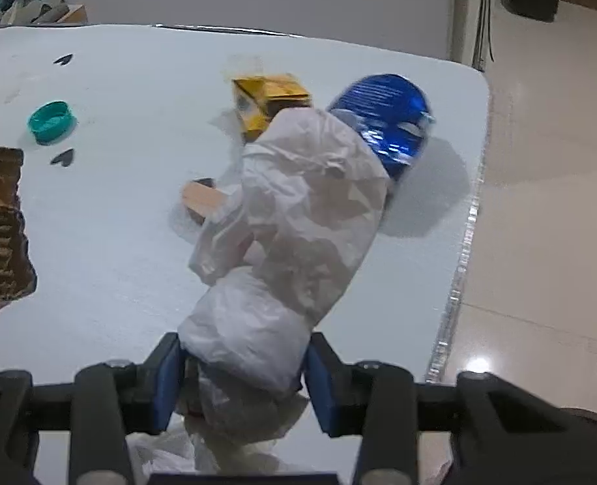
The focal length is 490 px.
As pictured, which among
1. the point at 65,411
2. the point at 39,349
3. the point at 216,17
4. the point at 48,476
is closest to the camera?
the point at 65,411

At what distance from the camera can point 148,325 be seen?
1.021 ft

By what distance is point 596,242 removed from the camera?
3.952ft

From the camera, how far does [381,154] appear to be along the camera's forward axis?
324 millimetres

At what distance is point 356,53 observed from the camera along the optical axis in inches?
19.30

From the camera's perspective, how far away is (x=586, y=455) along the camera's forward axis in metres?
0.059

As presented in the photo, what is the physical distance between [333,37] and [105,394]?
1124 mm

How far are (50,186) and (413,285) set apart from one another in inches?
13.00

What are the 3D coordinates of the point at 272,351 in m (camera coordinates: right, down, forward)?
(-0.006, 0.028, 0.122)

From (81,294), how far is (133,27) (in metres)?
0.429

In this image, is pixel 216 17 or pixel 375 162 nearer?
pixel 375 162

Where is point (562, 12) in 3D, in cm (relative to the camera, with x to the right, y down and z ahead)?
(140.6, -116.1, 204.4)

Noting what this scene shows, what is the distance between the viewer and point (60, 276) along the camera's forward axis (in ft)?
1.124

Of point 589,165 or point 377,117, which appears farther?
point 589,165

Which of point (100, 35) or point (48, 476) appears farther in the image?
point (100, 35)

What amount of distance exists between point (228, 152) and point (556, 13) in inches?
94.63

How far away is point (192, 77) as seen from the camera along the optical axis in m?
0.493

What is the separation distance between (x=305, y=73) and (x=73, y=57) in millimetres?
330

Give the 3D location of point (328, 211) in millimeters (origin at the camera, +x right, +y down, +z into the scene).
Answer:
(8, -8, 131)

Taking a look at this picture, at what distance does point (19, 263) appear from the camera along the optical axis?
0.553 ft

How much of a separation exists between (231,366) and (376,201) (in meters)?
0.060

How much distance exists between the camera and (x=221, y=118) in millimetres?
441

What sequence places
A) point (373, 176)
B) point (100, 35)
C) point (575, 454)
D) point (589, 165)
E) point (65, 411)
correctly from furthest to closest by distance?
point (589, 165), point (100, 35), point (373, 176), point (65, 411), point (575, 454)
